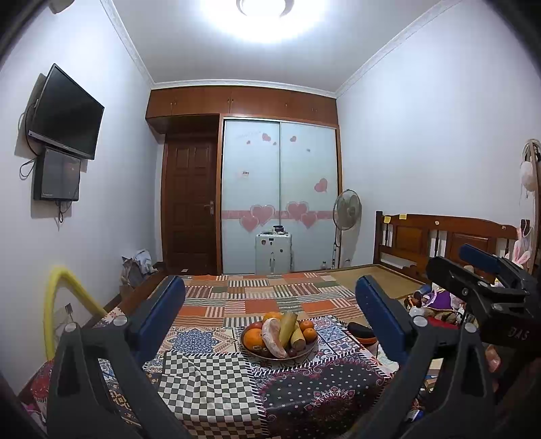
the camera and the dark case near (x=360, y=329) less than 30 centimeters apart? no
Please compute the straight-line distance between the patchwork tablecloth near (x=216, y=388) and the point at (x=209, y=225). 273 centimeters
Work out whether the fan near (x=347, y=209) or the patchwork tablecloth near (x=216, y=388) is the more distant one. the fan
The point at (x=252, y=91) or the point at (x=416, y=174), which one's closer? the point at (x=416, y=174)
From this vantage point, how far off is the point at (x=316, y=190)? 254 centimeters
